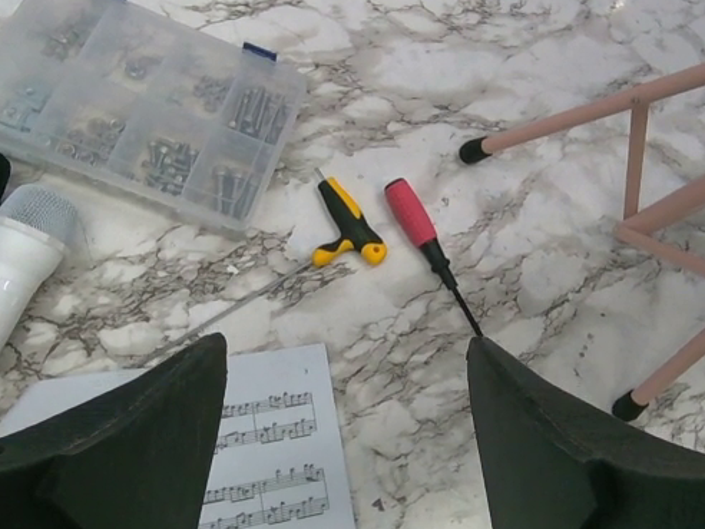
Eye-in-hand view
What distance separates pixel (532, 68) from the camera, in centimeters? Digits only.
54.5
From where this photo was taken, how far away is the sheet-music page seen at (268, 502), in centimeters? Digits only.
37.0
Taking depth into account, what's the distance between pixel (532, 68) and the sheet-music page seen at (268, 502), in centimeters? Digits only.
45.4
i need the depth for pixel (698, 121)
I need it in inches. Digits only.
22.6
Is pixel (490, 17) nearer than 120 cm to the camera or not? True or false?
True.
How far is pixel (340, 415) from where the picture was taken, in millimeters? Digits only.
399
